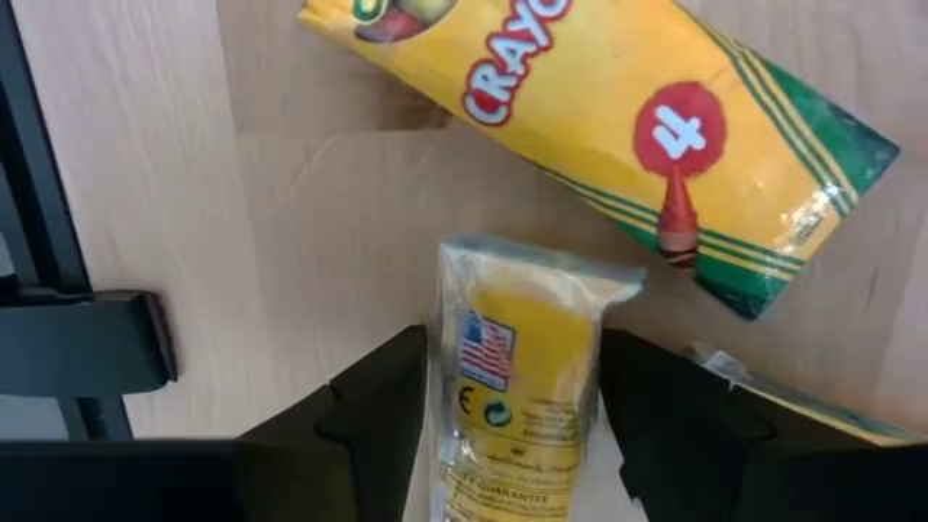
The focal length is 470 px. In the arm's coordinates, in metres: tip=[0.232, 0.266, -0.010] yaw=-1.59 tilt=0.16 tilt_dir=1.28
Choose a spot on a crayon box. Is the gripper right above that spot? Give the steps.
Crayon box: pixel (609, 132)
Spot straight below the gripper: (511, 343)
Offset right in the picture ≈ 0.014 m
Offset up in the picture ≈ 0.049 m
Picture right, in the arm's axes = (cos(yaw), sin(yaw)) = (cos(-1.59), sin(-1.59)) = (-0.019, -1.000)
Picture up, in the arm's axes = (-sin(yaw), cos(yaw)) = (1.000, -0.019)
Move = offset right × picture right + offset up × picture up = 0.014 × (-0.019, -1.000) + 0.049 × (1.000, -0.019) = (0.049, -0.015) m
Goal = tip + move = (0.232, 0.266) + (0.049, -0.015) = (0.281, 0.251) m
Length of the move = √(0.049² + (-0.015)²) = 0.051 m
Lined up (within 0.02 m)? 0.051 ≥ 0.02, so no
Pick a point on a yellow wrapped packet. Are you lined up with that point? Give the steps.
Yellow wrapped packet: pixel (521, 390)
Spot straight below the gripper: (511, 343)
Offset right in the picture ≈ 0.003 m
Offset up in the picture ≈ 0.004 m
Picture right, in the arm's axes = (cos(yaw), sin(yaw)) = (cos(-1.59), sin(-1.59)) = (-0.019, -1.000)
Picture up, in the arm's axes = (-sin(yaw), cos(yaw)) = (1.000, -0.019)
Move = offset right × picture right + offset up × picture up = 0.003 × (-0.019, -1.000) + 0.004 × (1.000, -0.019) = (0.004, -0.003) m
Goal = tip + move = (0.232, 0.266) + (0.004, -0.003) = (0.236, 0.263) m
Length of the move = √(0.004² + (-0.003)²) = 0.005 m
Lined up (within 0.02 m)? 0.005 < 0.02, so yes
